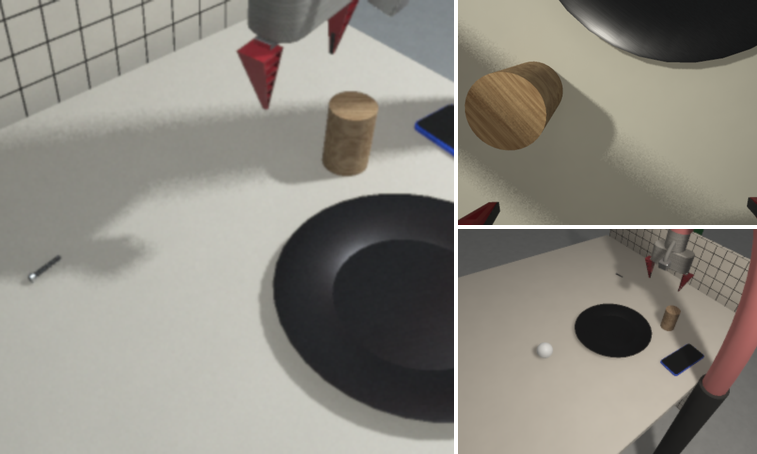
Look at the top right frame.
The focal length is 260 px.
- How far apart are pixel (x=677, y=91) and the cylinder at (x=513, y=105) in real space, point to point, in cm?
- 14.8 centimeters
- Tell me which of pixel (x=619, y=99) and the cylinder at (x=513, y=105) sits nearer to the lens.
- The cylinder at (x=513, y=105)
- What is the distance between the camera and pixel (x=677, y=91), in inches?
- 9.4 inches
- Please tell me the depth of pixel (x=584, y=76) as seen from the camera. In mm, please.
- 233 millimeters
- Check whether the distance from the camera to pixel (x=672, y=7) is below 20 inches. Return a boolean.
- True
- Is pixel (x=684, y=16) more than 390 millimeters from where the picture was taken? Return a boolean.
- False
